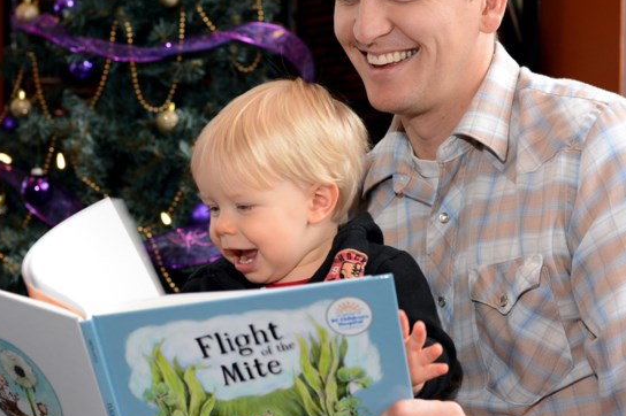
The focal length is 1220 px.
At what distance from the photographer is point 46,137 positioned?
2.86 metres

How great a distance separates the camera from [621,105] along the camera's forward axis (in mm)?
1536

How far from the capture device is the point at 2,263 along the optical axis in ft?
9.48

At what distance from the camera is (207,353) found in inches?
47.3

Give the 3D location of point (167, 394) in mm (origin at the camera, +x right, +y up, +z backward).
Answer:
(-147, -189, -1232)

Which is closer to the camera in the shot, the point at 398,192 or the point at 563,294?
the point at 563,294

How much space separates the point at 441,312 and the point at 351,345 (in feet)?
1.58

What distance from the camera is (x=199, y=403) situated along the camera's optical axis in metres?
1.23

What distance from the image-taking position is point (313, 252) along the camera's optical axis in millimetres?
1723

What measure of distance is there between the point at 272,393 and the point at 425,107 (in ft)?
2.04

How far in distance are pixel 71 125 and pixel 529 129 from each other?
58.5 inches

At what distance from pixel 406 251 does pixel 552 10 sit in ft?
4.91

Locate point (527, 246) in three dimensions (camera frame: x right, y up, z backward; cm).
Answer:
(27, -5, -154)

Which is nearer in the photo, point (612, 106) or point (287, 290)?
point (287, 290)

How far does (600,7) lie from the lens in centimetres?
290

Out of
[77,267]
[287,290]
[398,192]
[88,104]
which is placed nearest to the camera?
[287,290]

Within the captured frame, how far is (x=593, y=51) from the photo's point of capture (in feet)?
9.61

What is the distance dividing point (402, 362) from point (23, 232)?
1.88m

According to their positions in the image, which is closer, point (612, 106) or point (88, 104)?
point (612, 106)

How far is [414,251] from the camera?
174cm

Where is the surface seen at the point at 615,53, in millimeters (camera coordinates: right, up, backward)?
(701, 360, -2857)

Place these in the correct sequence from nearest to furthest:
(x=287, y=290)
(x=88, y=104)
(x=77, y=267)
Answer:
(x=287, y=290) < (x=77, y=267) < (x=88, y=104)

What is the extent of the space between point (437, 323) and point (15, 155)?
1.70m
